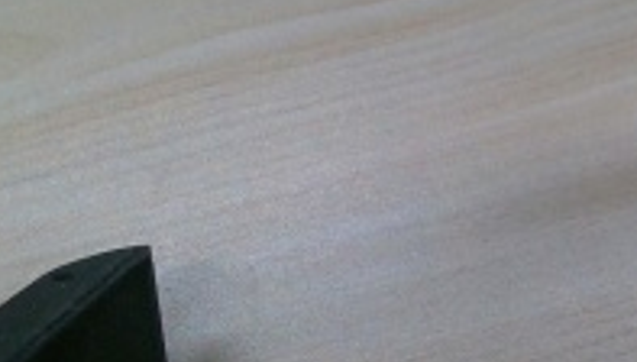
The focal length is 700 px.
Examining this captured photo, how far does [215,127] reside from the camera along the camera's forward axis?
122 millimetres

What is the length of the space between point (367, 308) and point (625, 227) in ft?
0.137

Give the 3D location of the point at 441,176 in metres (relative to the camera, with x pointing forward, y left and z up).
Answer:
(0.111, -0.020, 0.001)

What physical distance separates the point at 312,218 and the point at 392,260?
0.015 m

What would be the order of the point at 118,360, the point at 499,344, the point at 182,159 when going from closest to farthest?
the point at 118,360 < the point at 499,344 < the point at 182,159

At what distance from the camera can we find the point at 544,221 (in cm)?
10.4

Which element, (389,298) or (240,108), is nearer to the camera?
(389,298)

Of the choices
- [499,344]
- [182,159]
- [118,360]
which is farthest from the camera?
[182,159]

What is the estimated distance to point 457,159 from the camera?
0.112 m

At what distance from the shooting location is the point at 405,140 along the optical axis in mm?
116

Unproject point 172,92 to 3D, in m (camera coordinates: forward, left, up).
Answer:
(0.127, 0.024, 0.015)

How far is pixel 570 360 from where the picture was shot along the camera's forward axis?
93mm

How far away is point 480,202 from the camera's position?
0.108m

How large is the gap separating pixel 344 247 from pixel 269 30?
0.046m

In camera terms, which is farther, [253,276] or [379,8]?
[379,8]

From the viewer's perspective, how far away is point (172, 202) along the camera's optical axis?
0.381 ft

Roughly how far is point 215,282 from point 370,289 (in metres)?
0.023

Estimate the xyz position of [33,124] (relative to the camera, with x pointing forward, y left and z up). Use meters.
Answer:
(0.128, 0.047, 0.009)

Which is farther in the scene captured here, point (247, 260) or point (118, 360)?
point (247, 260)

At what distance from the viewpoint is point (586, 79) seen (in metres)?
0.117

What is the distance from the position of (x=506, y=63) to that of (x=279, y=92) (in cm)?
3.9

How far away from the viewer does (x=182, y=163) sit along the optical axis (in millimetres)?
120
